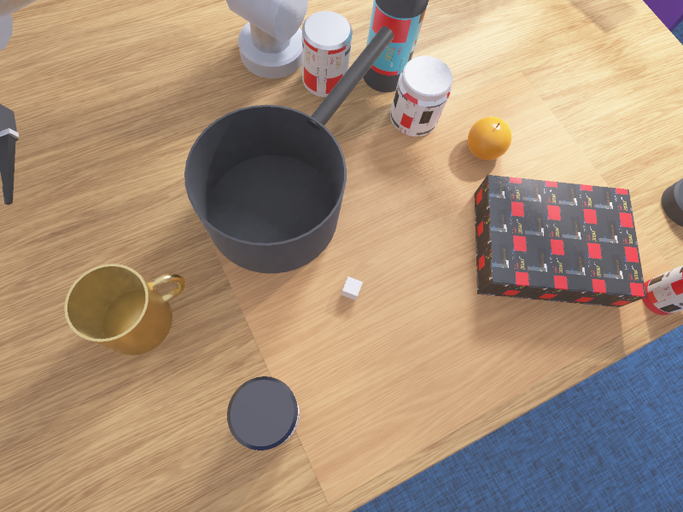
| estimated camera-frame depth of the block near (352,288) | 63.0 centimetres. |
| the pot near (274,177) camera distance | 70.0 centimetres. |
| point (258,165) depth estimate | 70.5 centimetres. |
